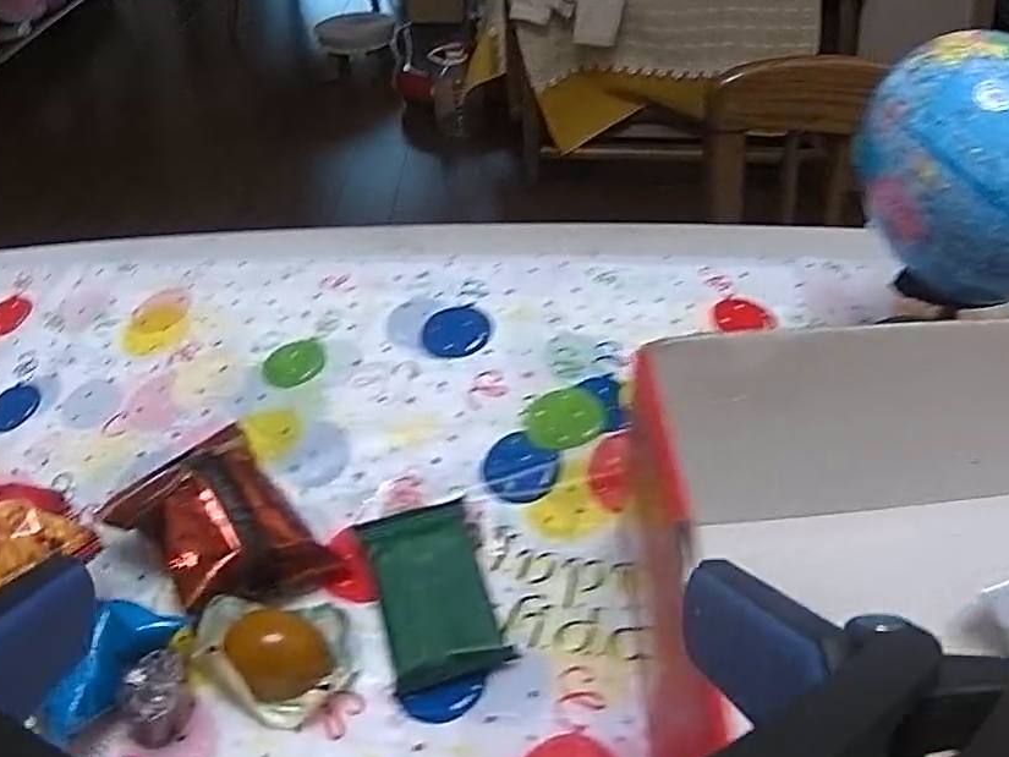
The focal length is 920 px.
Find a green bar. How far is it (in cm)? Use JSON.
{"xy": [437, 597], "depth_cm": 38.7}
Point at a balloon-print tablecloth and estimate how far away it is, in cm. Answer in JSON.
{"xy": [292, 305], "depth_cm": 59.8}
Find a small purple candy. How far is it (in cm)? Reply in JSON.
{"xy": [153, 706], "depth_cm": 33.7}
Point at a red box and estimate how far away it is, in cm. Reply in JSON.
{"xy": [664, 536], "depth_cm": 31.1}
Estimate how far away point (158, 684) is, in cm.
34.3
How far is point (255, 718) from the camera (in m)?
0.36
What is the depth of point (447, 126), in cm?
250.0
